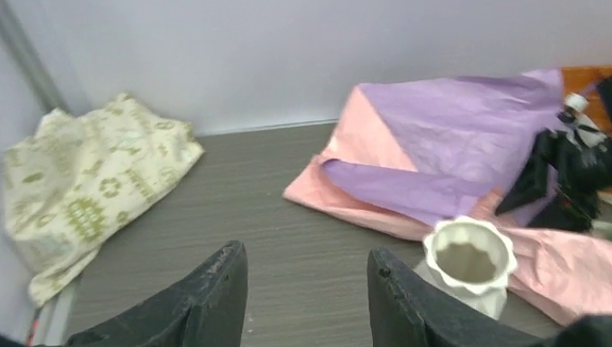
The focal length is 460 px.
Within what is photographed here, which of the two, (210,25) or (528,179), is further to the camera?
(210,25)

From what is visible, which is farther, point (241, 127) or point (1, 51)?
point (241, 127)

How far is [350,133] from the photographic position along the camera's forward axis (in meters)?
0.741

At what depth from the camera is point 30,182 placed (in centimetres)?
62.8

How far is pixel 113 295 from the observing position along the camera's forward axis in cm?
62.3

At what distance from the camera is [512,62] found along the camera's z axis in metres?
0.804

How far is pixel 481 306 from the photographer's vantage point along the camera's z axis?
0.347 m

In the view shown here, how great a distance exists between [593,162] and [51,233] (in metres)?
0.695

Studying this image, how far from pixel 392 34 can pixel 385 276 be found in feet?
2.302

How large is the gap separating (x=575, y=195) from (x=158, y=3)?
0.625 meters

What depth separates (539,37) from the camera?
2.540 ft

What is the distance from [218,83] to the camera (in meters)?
0.797

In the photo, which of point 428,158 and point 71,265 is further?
point 428,158

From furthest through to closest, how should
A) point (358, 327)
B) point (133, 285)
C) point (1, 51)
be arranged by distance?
point (1, 51) → point (133, 285) → point (358, 327)

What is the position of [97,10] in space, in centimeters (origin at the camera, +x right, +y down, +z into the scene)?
(-30.9, -24.1, 69.3)

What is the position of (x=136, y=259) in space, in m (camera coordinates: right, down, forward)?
(-0.245, 0.124, 0.661)

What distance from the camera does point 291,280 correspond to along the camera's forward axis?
2.022 feet

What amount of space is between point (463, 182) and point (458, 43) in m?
0.248

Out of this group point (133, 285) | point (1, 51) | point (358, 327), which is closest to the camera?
point (358, 327)

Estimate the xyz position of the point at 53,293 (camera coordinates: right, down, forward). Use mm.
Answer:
(-353, 168, 636)

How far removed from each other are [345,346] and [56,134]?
20.40 inches

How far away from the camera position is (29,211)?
2.087 ft

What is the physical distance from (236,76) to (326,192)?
0.850 ft
